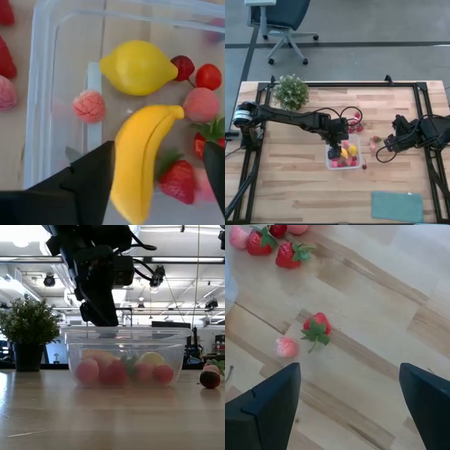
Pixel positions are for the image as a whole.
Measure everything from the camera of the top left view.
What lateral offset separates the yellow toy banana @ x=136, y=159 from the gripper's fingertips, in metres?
Left by 0.014 m
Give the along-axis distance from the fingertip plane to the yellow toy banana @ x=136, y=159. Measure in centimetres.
3.1 cm
